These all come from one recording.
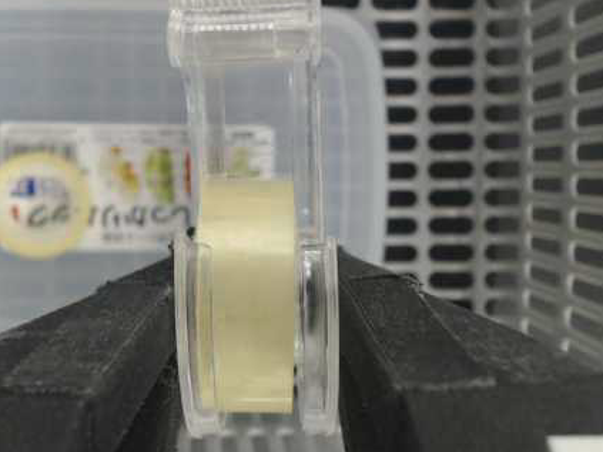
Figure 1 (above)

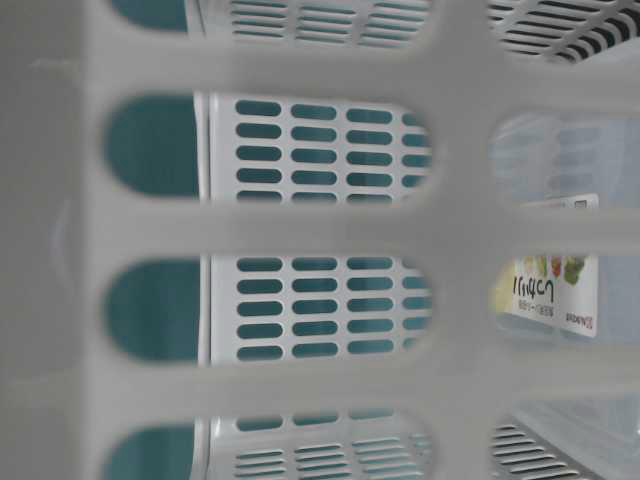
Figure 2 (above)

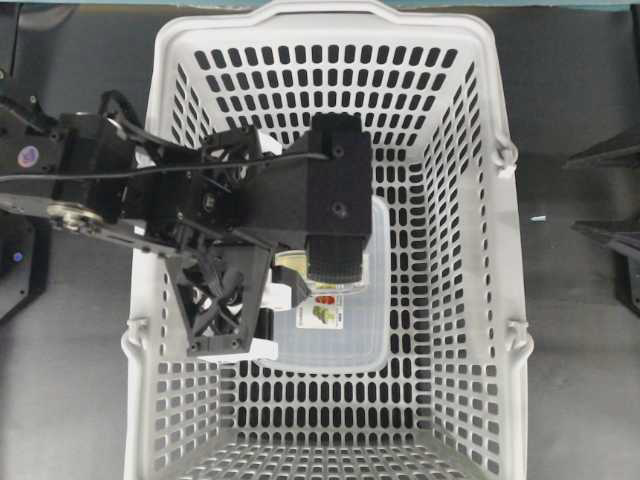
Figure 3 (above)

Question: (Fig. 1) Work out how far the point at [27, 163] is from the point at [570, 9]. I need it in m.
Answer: 0.247

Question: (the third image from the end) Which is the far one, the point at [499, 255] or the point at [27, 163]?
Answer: point at [499, 255]

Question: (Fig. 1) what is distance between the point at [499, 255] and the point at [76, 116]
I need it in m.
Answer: 0.232

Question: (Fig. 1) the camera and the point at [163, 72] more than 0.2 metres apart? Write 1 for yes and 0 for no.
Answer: 1

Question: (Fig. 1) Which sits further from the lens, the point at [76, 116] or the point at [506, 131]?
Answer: point at [506, 131]

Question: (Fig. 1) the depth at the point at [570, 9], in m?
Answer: 0.411

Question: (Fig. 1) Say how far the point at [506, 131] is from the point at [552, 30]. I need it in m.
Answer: 0.057

